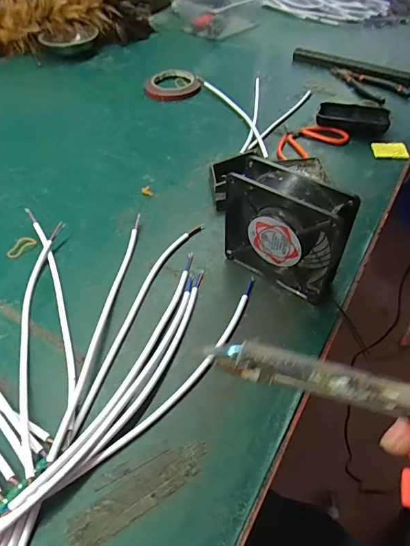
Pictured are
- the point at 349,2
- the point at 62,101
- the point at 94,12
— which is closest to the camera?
the point at 62,101

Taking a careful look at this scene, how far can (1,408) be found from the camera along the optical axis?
33.6 centimetres

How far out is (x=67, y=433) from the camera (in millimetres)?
322

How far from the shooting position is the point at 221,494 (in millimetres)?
299

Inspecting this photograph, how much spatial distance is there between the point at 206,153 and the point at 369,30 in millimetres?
650

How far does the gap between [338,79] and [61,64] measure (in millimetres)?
596

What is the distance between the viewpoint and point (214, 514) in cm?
29.1

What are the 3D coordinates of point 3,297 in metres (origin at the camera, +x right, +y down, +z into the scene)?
(-0.225, 0.028, 0.431)

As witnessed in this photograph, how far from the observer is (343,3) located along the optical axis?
1.027 metres

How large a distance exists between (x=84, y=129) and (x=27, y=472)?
0.547m

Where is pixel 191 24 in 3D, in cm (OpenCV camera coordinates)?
(-3.3, -61.1, 95.6)

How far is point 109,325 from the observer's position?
0.401 metres

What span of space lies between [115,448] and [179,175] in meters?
0.385

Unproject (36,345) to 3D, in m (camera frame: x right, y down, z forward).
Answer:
(-0.168, 0.072, 0.386)

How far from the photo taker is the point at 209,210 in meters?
0.516

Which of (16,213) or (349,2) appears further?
(349,2)

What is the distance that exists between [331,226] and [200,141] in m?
0.362

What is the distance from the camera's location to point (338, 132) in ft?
2.035

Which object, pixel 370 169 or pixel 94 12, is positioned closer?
pixel 370 169

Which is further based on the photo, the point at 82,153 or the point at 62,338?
the point at 82,153

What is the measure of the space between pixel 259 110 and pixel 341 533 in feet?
2.115

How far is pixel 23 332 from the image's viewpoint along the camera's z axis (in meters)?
0.395

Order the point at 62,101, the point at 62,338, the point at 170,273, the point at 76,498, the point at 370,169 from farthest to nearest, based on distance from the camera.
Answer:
1. the point at 62,101
2. the point at 370,169
3. the point at 170,273
4. the point at 62,338
5. the point at 76,498
